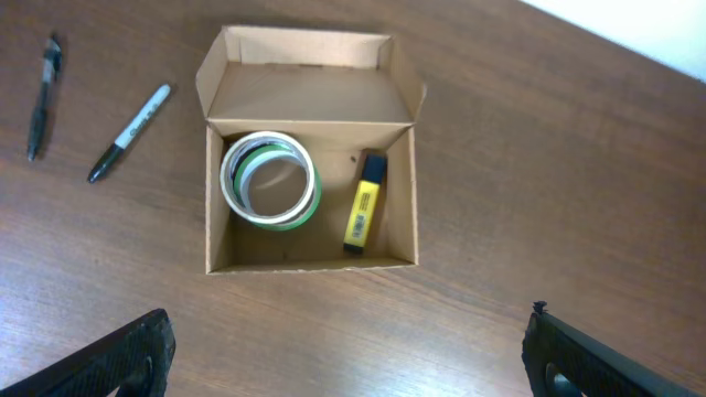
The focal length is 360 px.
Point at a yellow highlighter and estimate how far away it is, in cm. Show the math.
Location: (376, 163)
Edges: (351, 252), (377, 156)
Size in pixels = sqrt((377 - 351)^2 + (252 - 156)^2) = 99 px
True size ≈ 11.7 cm
Depth = focal length * true size / size in pixels = 360 * 11.7 / 99 = 42.5 cm
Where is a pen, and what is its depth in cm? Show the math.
Location: (128, 133)
Edges: (90, 181), (169, 86)
Size in pixels = sqrt((169 - 90)^2 + (181 - 86)^2) = 124 px
True size ≈ 13.7 cm
Depth = focal length * true size / size in pixels = 360 * 13.7 / 124 = 39.8 cm
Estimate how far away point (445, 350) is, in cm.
43.8
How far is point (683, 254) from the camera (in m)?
0.494
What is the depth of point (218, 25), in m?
0.429
